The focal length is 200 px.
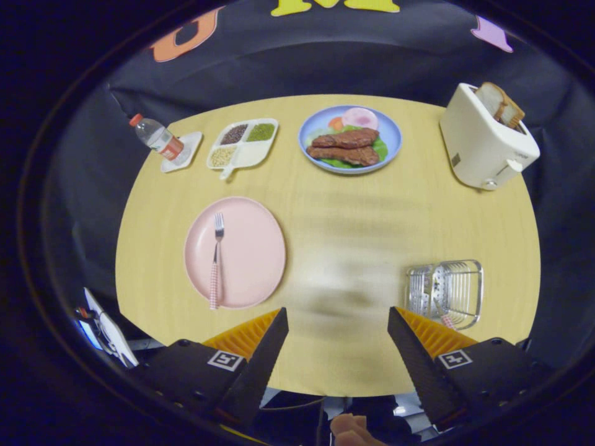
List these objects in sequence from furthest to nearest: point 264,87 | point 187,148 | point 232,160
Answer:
point 264,87, point 187,148, point 232,160

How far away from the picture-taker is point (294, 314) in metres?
0.29

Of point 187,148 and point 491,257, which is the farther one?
point 187,148

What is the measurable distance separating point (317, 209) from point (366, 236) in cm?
9.7

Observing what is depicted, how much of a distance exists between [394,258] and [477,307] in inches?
6.30

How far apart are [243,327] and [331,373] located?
0.863 feet

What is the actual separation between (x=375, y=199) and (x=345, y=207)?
0.182 feet

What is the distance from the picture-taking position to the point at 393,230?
294mm

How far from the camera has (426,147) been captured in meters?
0.33

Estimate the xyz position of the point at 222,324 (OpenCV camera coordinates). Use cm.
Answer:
(-15.4, 21.2, 31.0)

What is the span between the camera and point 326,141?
332 millimetres

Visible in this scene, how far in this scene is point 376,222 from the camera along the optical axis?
12.02 inches

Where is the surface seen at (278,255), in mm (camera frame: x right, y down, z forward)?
(-31, 58, 311)

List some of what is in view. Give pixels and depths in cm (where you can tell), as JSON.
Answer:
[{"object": "table", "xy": [333, 204], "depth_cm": 33.3}, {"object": "spoon", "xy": [440, 303], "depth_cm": 22.7}, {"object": "fork", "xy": [215, 266], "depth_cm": 32.6}, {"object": "pink plate", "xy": [253, 248], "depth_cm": 33.2}, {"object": "wire cutlery holder", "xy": [460, 291]}]

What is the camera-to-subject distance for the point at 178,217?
0.41 m

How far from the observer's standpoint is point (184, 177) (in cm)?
44.6

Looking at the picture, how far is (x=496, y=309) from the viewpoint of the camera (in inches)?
7.51

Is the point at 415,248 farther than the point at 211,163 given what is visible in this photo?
No
